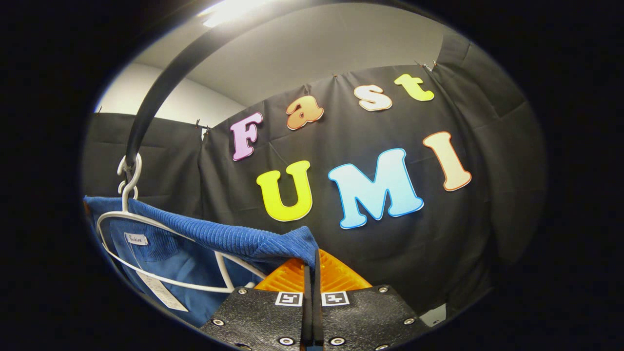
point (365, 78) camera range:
76.1 centimetres
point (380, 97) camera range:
70.8 centimetres
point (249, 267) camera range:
12.7 centimetres
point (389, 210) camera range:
59.4 centimetres
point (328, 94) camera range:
83.9 centimetres
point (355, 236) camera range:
60.7 centimetres
